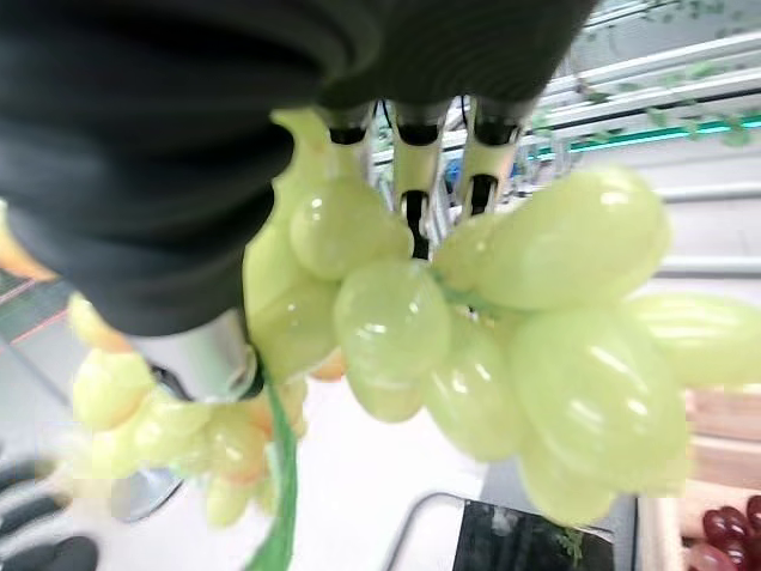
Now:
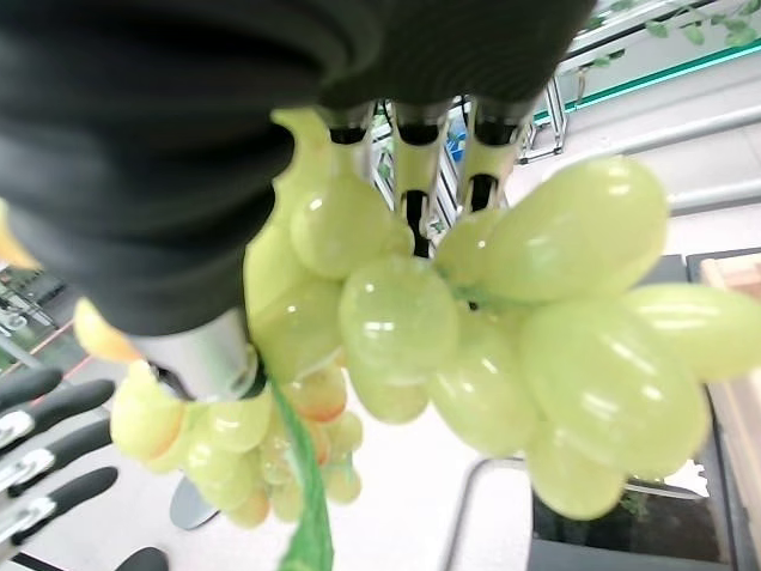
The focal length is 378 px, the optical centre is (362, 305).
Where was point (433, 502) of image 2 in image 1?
[375, 530]
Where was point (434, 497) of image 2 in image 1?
[376, 525]
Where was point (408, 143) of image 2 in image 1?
on the gripper
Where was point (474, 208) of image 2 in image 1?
on the gripper
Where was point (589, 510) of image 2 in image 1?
on the gripper
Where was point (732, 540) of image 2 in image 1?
out of view
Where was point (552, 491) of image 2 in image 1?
on the gripper
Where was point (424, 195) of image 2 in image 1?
on the gripper
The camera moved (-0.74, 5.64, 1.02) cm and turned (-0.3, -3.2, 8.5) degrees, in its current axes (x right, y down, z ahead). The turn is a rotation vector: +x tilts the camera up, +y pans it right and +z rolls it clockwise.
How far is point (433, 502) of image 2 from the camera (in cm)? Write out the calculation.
Same point in image 1: (375, 530)
Lens distortion: small
Corrected for the turn = (375, 530) rotated by (0.3, 3.2, -8.5) degrees = (429, 523)
Parallax in y = 523 - 502 = 21 px
Pixels from centre = 523 - 305 = 218 px
Depth = (focal length × move down - pixels from centre × move ahead) / parallax = (378 × 5.64 - 218 × 1.02) / 21 = (2131.92 - 222.36) / 21 = 1909.56 / 21 = 90.9 cm
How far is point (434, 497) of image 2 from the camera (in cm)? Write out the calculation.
Same point in image 1: (376, 525)
Lens distortion: small
Corrected for the turn = (376, 525) rotated by (0.3, 3.2, -8.5) degrees = (429, 518)
Parallax in y = 518 - 497 = 21 px
Pixels from centre = 518 - 305 = 213 px
Depth = (focal length × move down - pixels from centre × move ahead) / parallax = (378 × 5.64 - 213 × 1.02) / 21 = (2131.92 - 217.26) / 21 = 1914.66 / 21 = 91.2 cm
